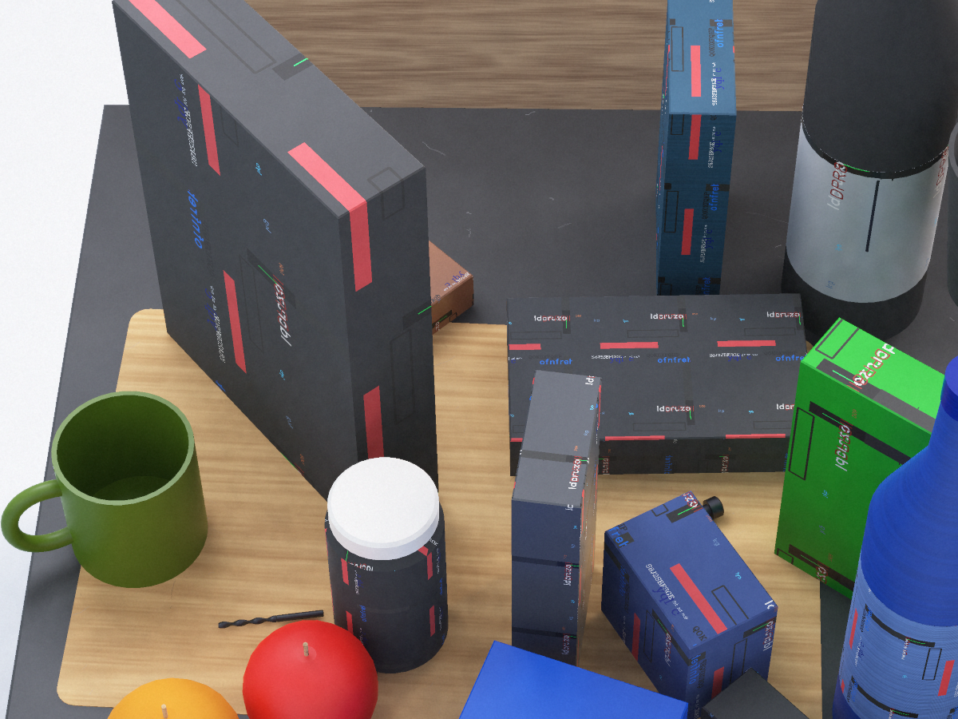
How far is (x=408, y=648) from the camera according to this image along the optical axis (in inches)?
55.54

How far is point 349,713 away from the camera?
1.363 metres

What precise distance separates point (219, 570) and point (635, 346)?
280 millimetres

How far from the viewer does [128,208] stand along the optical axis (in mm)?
1656

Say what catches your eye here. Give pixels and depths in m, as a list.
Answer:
- box [556, 515]: 1.299 m

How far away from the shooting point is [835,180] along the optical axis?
4.844 ft

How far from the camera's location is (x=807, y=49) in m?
1.897

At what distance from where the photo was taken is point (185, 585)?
4.831 ft

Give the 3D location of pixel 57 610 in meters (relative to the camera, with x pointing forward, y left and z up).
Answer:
(1.464, 0.240, -0.143)

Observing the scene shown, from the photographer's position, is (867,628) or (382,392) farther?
(382,392)

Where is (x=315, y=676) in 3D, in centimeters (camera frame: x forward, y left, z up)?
(135.7, 8.6, -16.7)

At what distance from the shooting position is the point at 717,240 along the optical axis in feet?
5.085

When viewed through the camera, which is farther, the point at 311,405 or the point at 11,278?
the point at 11,278

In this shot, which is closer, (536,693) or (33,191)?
(536,693)

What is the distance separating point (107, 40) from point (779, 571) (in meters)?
1.407

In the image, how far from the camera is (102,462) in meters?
1.496

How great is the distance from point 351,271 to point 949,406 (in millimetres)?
315

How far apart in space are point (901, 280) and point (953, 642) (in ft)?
1.040
